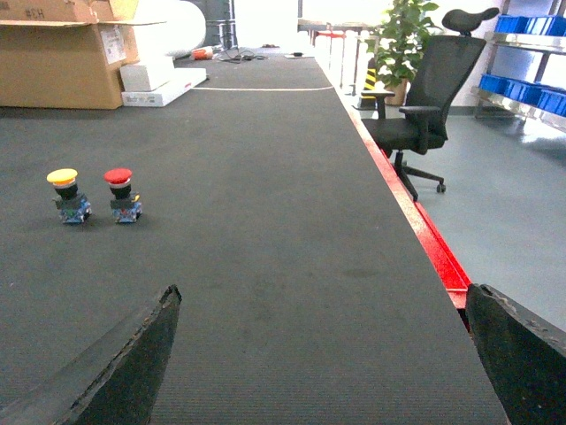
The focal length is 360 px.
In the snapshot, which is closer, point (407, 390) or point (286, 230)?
point (407, 390)

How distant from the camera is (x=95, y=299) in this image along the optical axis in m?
0.401

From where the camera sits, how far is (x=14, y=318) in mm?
377

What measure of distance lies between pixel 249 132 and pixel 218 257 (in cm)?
55.9

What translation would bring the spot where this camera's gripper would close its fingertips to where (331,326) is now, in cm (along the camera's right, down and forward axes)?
(3.5, 8.8, 27.2)

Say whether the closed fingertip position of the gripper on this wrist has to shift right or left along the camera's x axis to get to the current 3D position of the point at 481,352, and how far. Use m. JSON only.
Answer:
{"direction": "right", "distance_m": 0.041}

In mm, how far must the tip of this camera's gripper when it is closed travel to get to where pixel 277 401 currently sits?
245

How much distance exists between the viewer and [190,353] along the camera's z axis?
34.2cm

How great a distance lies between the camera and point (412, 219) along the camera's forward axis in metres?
0.573

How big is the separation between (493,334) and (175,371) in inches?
12.08

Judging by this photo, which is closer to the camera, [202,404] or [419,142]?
[202,404]

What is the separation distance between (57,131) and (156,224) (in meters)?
0.628

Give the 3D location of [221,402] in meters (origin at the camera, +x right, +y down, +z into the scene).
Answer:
(-0.058, 0.157, 0.305)

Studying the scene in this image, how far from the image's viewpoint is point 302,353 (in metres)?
0.344

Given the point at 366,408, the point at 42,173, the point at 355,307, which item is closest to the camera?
the point at 366,408

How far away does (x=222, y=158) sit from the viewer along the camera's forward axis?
79.6 centimetres

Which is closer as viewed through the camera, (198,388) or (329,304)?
(198,388)

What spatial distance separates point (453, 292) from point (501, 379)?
0.367m

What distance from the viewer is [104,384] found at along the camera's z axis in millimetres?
66

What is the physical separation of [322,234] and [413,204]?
0.648ft

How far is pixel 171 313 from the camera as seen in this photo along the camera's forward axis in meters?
0.094

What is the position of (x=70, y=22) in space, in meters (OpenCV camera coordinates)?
(-0.586, -0.533, 0.948)

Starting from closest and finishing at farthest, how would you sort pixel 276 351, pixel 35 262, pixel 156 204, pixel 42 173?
pixel 276 351, pixel 35 262, pixel 156 204, pixel 42 173

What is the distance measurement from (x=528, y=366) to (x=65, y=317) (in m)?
0.425

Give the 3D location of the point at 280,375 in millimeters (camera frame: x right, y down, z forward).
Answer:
(-7, 143, 325)

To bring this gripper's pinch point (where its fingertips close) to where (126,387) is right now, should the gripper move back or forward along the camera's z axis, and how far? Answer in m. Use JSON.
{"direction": "back", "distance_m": 0.028}

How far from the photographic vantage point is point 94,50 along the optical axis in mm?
1039
